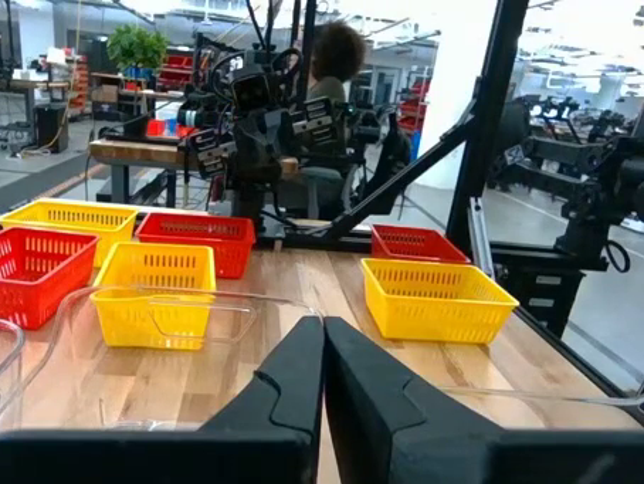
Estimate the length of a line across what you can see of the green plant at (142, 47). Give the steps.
True span: about 21.2 cm
Edges: (108, 47), (165, 47)
Span in pixels = 165 - 108 = 57 px
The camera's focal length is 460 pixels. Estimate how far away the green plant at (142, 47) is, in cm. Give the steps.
Depth = focal length * true span / span in pixels = 460 * 21.2 / 57 = 171.1 cm
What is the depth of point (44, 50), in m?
4.434
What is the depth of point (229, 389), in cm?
40.2
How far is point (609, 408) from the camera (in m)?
0.429
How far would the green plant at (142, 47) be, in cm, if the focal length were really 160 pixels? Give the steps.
Depth = focal length * true span / span in pixels = 160 * 21.2 / 57 = 59.5 cm
